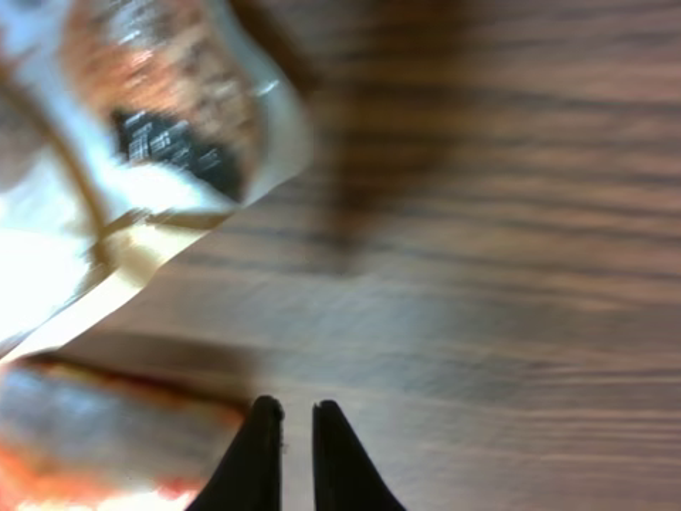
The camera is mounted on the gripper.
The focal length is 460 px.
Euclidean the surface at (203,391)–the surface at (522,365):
9 centimeters
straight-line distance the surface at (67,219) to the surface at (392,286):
8 centimeters
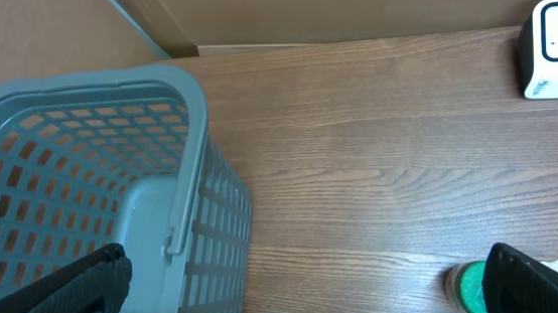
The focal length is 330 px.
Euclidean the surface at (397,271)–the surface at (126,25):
68 centimeters
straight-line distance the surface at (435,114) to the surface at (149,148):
44 centimeters
